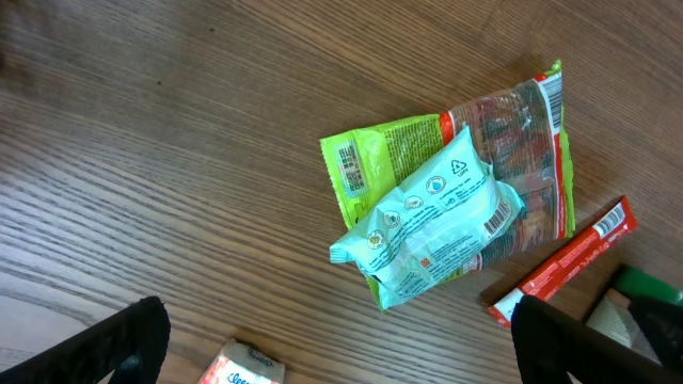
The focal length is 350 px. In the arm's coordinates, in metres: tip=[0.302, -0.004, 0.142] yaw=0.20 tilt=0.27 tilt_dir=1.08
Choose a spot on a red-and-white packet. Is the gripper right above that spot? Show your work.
Red-and-white packet: at (617, 223)
Spot straight below the gripper: (303, 186)
Gap right in the image ≈ 0.267 m
Gap up in the image ≈ -0.040 m
Image right, in the arm's axes = (cos(yaw), sin(yaw)) = (cos(0.20), sin(0.20)) = (0.980, 0.199)
Image up, in the arm's axes = (-sin(yaw), cos(yaw)) = (-0.199, 0.980)
Move = gap right × image right + gap up × image up = 0.267 × (0.980, 0.199) + (-0.040) × (-0.199, 0.980) = (0.270, 0.014) m
Target = tip + move = (0.302, -0.004) + (0.270, 0.014) = (0.572, 0.010) m
Length of the move = √(0.270² + 0.014²) = 0.270 m
Lined up (within 0.02 m)? 0.270 ≥ 0.02, so no
